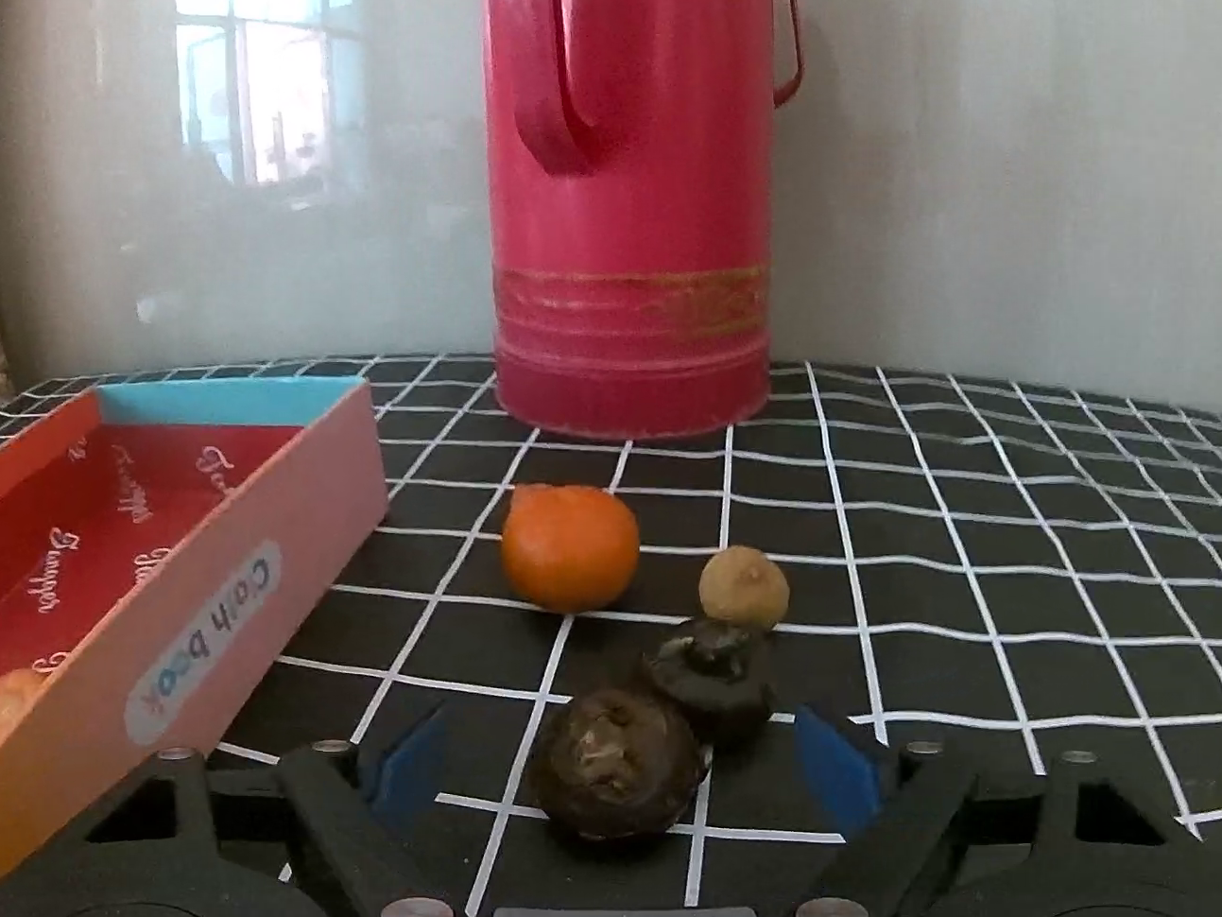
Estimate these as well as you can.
Input: How wide is the orange at (570, 547), for grasping purposes? (Unit: m)
Output: About 0.042 meters
Input: Which is the more distant of the yellowish fruit at (744, 590) and the box at (145, 547)?
Output: The box
Input: How far away from the viewer does the tall red thermos flask at (633, 95) sit? (Unit: m)
Output: About 0.252 meters
